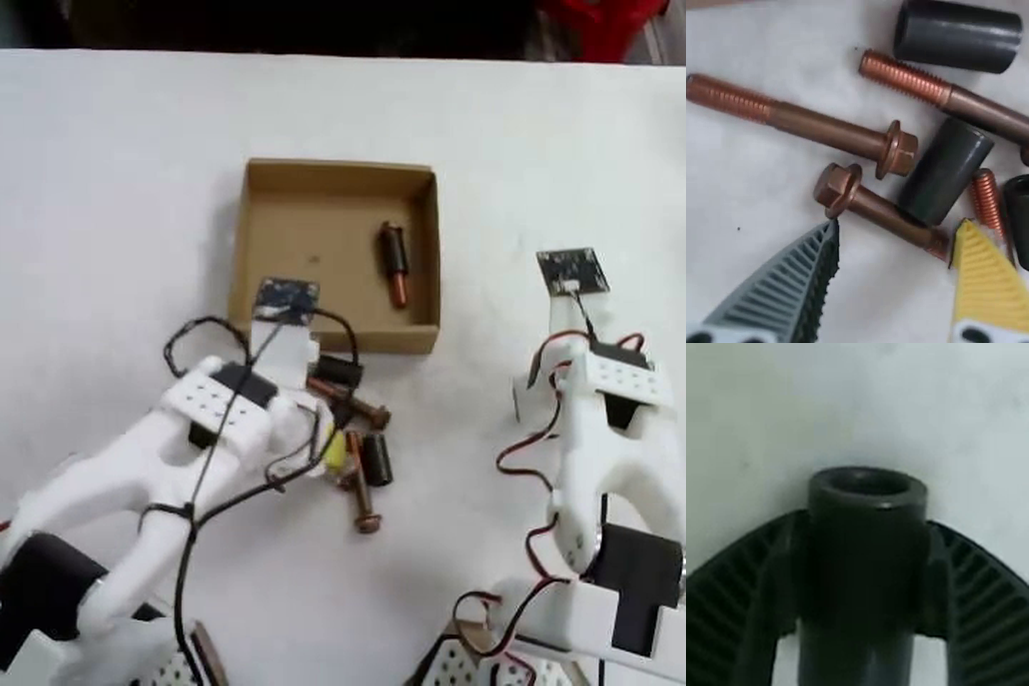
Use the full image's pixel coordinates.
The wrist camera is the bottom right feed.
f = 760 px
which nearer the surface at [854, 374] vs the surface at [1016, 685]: The surface at [1016, 685]
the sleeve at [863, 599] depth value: 113 mm
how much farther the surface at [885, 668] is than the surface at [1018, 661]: 25 mm
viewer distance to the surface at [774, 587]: 110 mm
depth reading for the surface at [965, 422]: 117 mm
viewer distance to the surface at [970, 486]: 121 mm
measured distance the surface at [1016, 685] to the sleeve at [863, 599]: 29 mm
